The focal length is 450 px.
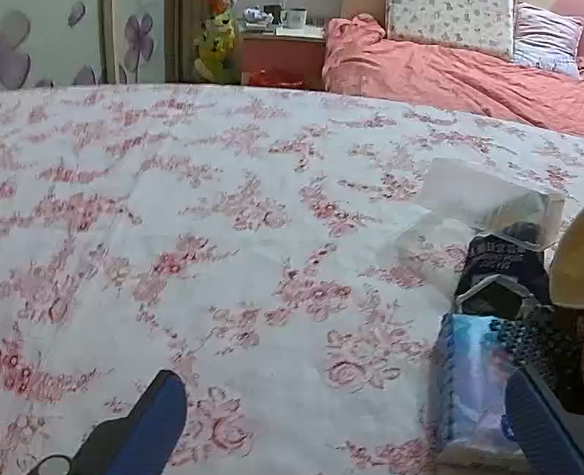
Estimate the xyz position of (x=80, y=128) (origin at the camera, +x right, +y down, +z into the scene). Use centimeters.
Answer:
(-20.5, -10.5, 38.8)

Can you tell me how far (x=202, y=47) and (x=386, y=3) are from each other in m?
0.955

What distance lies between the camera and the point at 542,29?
189.8 centimetres

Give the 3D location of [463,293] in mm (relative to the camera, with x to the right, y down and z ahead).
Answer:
(89, 29, 221)

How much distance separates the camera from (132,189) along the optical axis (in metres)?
0.307

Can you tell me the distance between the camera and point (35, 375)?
18.1cm

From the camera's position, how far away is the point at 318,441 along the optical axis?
168 millimetres

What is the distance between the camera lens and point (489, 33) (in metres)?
1.884

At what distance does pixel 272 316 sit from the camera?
22.1cm

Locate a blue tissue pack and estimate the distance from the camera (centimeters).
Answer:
(471, 390), 16.3 centimeters

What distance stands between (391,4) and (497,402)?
2.122 meters

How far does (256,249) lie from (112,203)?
11.1cm

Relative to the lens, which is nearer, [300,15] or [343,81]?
[343,81]

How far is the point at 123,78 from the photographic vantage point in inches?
66.30

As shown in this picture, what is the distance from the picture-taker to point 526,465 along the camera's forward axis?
14.6cm

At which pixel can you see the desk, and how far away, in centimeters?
[61, 259], 24.5 centimeters

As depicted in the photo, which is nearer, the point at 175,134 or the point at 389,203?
the point at 389,203

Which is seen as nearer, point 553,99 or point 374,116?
point 374,116

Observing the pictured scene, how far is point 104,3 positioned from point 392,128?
148.2 centimetres
